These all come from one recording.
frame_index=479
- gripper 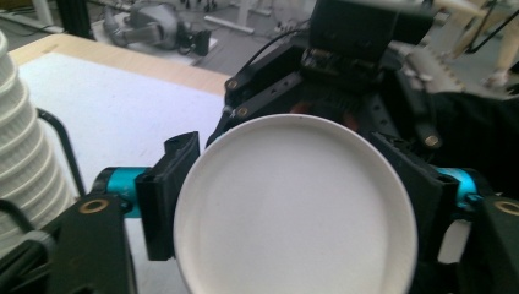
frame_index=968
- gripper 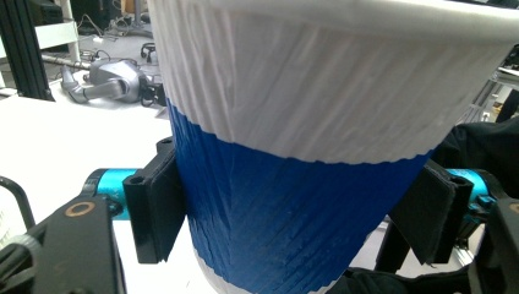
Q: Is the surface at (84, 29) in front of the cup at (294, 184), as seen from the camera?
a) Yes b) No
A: b
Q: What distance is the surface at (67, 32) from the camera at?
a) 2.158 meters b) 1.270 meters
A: a
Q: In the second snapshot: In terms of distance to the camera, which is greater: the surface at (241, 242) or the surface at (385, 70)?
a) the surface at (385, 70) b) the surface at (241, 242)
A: b
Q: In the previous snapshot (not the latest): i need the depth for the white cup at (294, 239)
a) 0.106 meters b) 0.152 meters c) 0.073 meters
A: c
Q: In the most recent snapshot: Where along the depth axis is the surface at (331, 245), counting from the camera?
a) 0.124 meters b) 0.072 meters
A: b
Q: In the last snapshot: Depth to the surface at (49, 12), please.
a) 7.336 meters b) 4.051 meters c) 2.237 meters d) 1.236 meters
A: c
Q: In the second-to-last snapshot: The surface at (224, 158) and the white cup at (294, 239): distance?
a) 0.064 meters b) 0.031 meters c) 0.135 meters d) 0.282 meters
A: b
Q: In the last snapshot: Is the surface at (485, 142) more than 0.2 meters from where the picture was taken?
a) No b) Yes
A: b
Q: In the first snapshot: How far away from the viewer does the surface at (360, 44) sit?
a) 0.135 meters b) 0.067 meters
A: a
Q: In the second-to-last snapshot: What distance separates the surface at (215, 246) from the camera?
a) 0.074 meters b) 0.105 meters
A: a
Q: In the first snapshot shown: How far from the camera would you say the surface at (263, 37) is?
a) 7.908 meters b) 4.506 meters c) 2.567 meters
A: c
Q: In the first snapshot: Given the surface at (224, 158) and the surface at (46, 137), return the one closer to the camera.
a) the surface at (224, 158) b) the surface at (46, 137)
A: a
